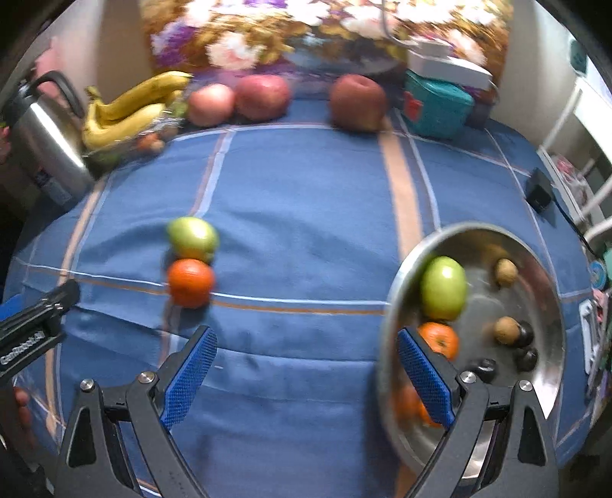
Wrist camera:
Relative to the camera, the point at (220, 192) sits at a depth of 22.8 centimetres.
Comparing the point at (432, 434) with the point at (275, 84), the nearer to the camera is the point at (432, 434).
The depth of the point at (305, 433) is 14.0 centimetres.
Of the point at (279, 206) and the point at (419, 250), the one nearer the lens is the point at (419, 250).
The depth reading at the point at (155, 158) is 26.2 centimetres.
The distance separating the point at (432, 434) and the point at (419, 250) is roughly 15.1 centimetres.
